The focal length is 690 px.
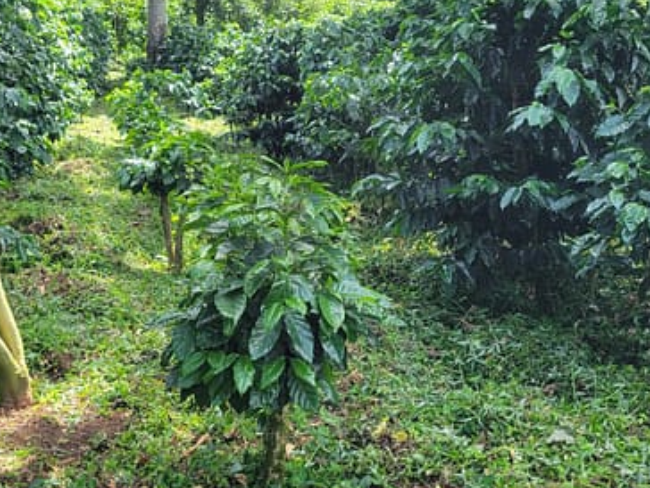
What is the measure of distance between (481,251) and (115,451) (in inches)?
87.3

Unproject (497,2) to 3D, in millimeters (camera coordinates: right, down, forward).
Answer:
(942, -1325, 3837)

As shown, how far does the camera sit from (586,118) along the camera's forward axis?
3770 mm

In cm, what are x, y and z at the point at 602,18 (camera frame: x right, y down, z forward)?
(134, -110, 343)

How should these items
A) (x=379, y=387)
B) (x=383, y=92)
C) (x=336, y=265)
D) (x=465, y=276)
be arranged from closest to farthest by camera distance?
(x=336, y=265)
(x=379, y=387)
(x=465, y=276)
(x=383, y=92)

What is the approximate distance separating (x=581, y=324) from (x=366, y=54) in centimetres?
311

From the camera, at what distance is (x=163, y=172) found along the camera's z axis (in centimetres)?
400

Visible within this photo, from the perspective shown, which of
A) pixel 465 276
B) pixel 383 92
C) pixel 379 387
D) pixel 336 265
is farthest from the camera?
pixel 383 92

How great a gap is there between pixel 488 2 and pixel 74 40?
461cm

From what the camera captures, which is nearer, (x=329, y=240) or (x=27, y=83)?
(x=329, y=240)

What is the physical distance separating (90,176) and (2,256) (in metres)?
2.58

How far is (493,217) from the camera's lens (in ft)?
12.5

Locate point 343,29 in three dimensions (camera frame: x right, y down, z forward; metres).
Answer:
(0.17, -2.00, 6.43)

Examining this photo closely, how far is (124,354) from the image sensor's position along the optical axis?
3.30 metres

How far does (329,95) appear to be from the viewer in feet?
17.1

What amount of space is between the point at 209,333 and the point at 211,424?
740mm

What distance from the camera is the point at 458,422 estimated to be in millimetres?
2881

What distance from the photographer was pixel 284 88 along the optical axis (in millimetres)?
6990

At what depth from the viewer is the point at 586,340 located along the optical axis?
3738 mm

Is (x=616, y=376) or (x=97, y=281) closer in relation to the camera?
(x=616, y=376)

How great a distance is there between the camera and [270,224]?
2.22 m

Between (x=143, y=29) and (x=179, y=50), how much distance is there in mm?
3740

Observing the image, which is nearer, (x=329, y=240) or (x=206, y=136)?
(x=329, y=240)
